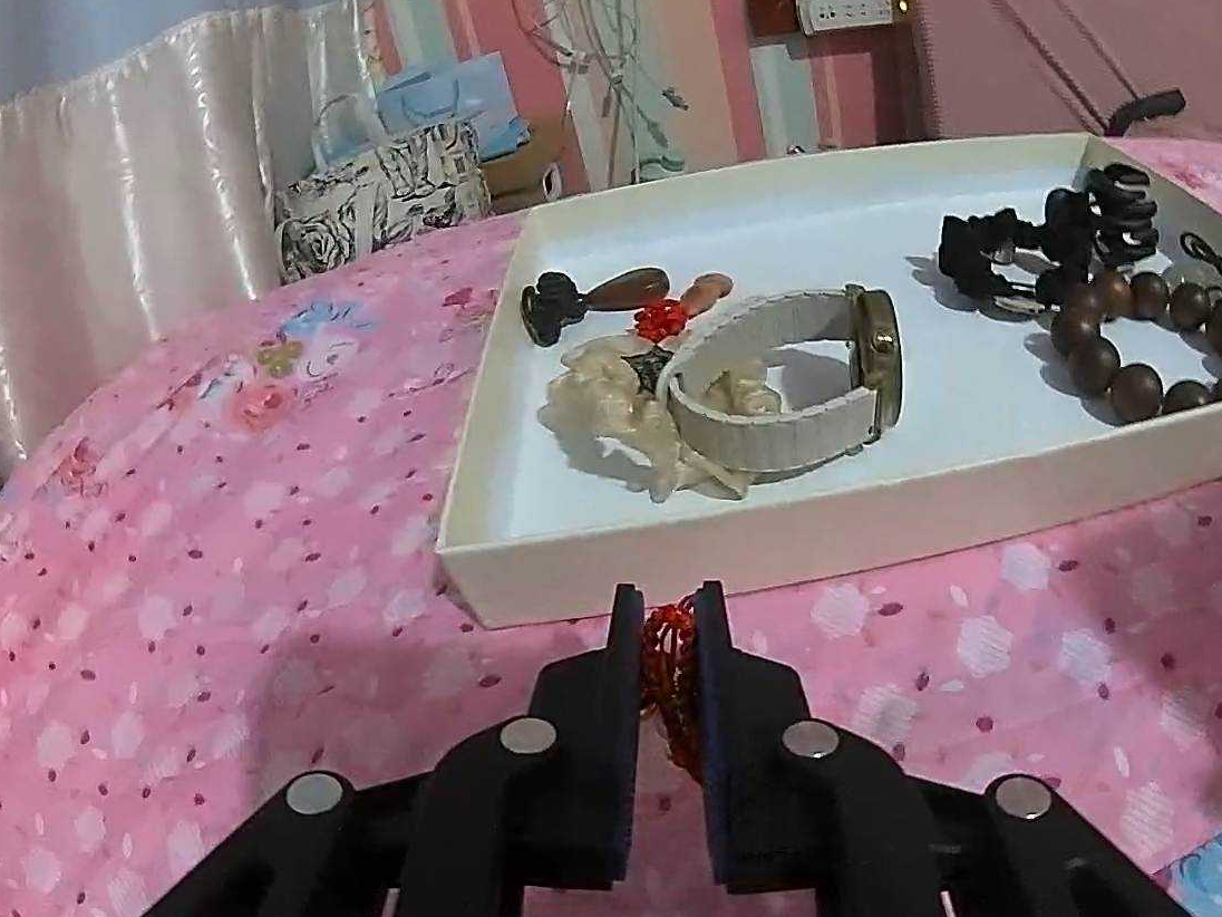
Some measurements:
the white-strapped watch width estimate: 6.8 cm
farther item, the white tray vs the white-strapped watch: The white-strapped watch
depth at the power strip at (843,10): 85.2 cm
